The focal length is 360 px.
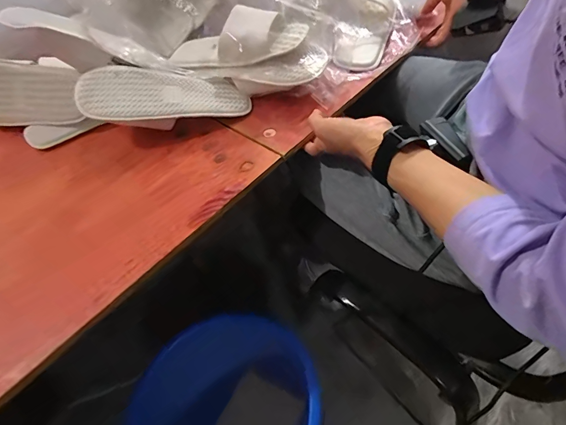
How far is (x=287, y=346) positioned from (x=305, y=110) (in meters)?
0.555

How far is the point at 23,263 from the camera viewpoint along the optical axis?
0.444 meters

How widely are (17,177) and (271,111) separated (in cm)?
36.4

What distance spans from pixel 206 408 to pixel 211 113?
2.085ft

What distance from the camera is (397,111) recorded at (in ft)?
1.869

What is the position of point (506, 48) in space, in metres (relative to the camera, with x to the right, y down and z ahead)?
(0.207, -0.152, 0.309)

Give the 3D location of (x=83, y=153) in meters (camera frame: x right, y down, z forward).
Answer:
(-0.283, -0.085, 0.545)

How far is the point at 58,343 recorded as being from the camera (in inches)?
14.78

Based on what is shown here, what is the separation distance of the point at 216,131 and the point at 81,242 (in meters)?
0.227

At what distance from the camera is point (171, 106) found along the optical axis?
52.4 centimetres

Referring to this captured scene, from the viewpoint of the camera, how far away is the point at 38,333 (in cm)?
38.5

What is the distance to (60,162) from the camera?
0.540 m

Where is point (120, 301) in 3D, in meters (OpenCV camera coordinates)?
(-0.170, 0.094, 0.399)

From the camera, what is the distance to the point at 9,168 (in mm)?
548

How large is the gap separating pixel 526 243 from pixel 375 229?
231mm

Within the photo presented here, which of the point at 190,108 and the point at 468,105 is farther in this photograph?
the point at 190,108

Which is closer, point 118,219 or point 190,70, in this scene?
point 118,219

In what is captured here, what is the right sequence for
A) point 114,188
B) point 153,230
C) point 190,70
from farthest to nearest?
1. point 190,70
2. point 114,188
3. point 153,230

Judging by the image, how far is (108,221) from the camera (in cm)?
46.1

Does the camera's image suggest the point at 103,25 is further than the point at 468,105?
Yes

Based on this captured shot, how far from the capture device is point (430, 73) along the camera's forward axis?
1.817ft

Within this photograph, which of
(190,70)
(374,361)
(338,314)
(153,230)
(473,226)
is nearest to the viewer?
(473,226)

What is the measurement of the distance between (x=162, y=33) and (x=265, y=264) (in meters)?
0.541
